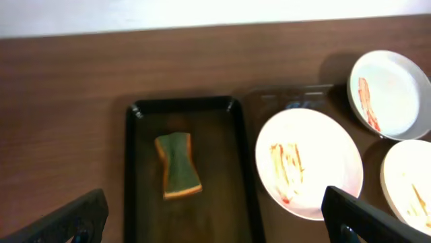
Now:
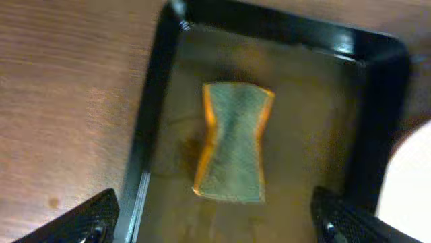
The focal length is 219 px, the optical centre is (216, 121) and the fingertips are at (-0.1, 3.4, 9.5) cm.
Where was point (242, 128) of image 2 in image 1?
[179, 153]
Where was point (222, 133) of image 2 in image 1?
[170, 159]
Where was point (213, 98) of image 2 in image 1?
[160, 144]
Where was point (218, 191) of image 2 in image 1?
[174, 188]
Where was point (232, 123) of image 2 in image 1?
[173, 152]
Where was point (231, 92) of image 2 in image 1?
[168, 138]
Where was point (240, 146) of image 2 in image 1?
[181, 163]
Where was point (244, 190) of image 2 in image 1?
[188, 183]
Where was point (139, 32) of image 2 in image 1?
[115, 126]
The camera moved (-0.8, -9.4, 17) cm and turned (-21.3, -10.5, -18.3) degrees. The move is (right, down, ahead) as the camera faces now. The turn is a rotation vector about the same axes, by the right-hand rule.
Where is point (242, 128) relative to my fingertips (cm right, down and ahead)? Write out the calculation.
Same point in image 1: (179, 153)
Lens distortion: small
Without the rotation = (179, 153) rotated by (21.3, 10.5, 18.3) degrees = (224, 65)
Disparity in y = 65 - 128 = -63 px
Pixels from centre = 65 - 121 = -56 px
Depth = (focal length × move down - pixels from centre × move ahead) / disparity = (219 × (-9.4) - (-56) × 17) / (-63) = (-2058.6 - (-952)) / (-63) = -1106.6 / (-63) = 17.6 cm
Right of the camera = (x - centre x) × depth / focal length = (242 - 216) × 17.6 / 219 = 2.1 cm
Down from the camera = (y - centre y) × depth / focal length = (128 - 121) × 17.6 / 219 = 0.6 cm
From the fingertips = (right, down, depth) - fingertips = (2.1, 0.6, 17.6) - (-0.1, 3.4, 9.5) = (2.2, -2.8, 8.1) cm
Between the fingers? no
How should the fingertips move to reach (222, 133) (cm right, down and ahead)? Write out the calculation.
Same point in image 1: (170, 159)
Lens distortion: small
Without the rotation = (170, 159) rotated by (21.3, 10.5, 18.3) degrees = (214, 68)
Disparity in y = 68 - 133 = -65 px
Pixels from centre = 68 - 121 = -53 px
Depth = (focal length × move down - pixels from centre × move ahead) / disparity = (219 × (-9.4) - (-53) × 17) / (-65) = (-2058.6 - (-901)) / (-65) = -1157.6 / (-65) = 17.8 cm
Right of the camera = (x - centre x) × depth / focal length = (222 - 216) × 17.8 / 219 = 0.5 cm
Down from the camera = (y - centre y) × depth / focal length = (133 - 121) × 17.8 / 219 = 1.0 cm
From the fingertips = (right, down, depth) - fingertips = (0.5, 1.0, 17.8) - (-0.1, 3.4, 9.5) = (0.6, -2.4, 8.3) cm
Between the fingers? no
